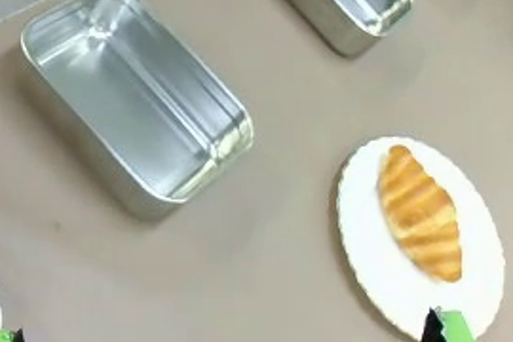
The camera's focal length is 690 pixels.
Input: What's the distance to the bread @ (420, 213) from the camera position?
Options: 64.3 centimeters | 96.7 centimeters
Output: 64.3 centimeters
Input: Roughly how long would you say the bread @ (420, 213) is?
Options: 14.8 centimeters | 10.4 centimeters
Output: 14.8 centimeters
